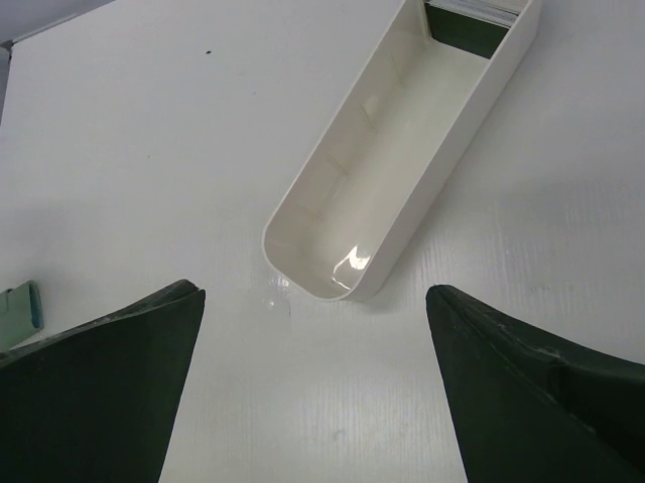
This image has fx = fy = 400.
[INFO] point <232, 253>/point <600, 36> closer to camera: point <600, 36>
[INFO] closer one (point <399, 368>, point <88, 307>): point <399, 368>
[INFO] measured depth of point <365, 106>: 37.5 centimeters
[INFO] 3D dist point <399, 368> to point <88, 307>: 42.2 centimeters
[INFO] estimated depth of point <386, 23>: 43.8 centimeters
